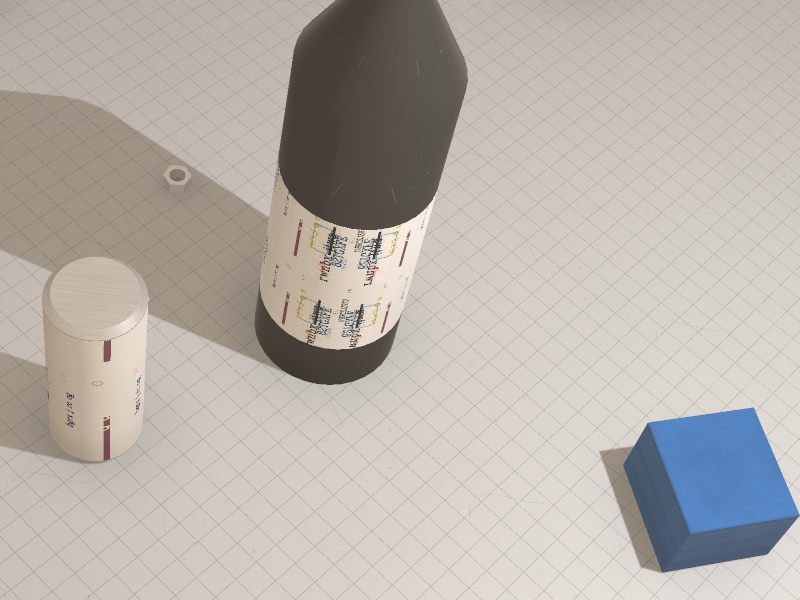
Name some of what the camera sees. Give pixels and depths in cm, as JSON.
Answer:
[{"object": "box", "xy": [709, 489], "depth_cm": 84.6}]

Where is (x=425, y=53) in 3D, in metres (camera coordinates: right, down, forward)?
(0.012, -0.117, 0.708)

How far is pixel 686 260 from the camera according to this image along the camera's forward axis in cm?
101.0

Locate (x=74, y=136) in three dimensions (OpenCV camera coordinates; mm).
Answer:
(-214, -108, 986)

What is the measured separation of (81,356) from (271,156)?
284 millimetres

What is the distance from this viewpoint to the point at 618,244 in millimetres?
1008

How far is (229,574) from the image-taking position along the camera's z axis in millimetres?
827

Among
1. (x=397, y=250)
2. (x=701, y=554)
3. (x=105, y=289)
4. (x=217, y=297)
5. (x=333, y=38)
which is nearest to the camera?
(x=333, y=38)

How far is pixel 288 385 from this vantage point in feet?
2.96

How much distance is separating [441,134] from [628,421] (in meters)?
0.27

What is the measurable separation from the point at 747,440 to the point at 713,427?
0.069ft

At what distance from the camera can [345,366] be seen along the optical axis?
0.89 m

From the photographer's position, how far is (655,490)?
867mm

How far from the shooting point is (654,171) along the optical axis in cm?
105.2

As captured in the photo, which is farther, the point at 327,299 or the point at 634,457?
the point at 634,457

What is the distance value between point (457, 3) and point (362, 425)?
0.38 meters

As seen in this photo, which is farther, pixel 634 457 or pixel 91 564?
pixel 634 457

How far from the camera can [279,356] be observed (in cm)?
90.0
